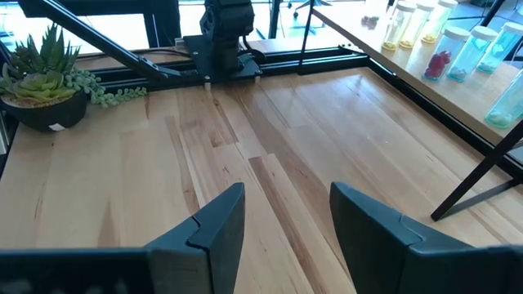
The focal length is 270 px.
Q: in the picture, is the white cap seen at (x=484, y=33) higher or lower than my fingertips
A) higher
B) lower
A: A)
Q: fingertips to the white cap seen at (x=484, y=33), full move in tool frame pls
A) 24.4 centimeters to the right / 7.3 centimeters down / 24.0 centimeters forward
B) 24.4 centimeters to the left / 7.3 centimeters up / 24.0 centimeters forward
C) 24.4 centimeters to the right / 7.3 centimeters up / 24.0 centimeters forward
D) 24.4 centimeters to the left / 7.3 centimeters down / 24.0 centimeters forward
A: C)
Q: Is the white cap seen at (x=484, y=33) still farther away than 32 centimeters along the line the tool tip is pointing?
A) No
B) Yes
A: A)
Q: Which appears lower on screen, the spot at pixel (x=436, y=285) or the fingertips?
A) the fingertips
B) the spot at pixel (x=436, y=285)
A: B)
